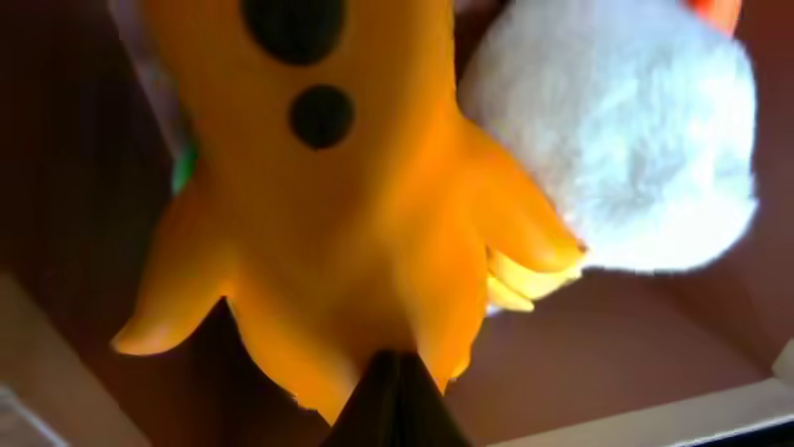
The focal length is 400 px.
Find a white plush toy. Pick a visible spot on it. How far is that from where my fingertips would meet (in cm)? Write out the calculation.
Where the fingertips would meet: pixel (395, 367), depth ≈ 9.5 cm
White plush toy: pixel (608, 86), depth ≈ 9.2 cm
Forward = object depth - fingertip depth = 9.2 - 9.5 = -0.3 cm
Right of the fingertips ≈ 4.9 cm
Down from the fingertips ≈ -6.5 cm
Total distance = √(forward² + right² + down²) = √((-0.3)² + 4.9² + (-6.5)²) = 8.1 cm
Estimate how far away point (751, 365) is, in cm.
14.0
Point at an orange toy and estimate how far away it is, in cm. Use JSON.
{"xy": [351, 217], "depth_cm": 7.9}
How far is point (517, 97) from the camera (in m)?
0.098
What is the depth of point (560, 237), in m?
0.100
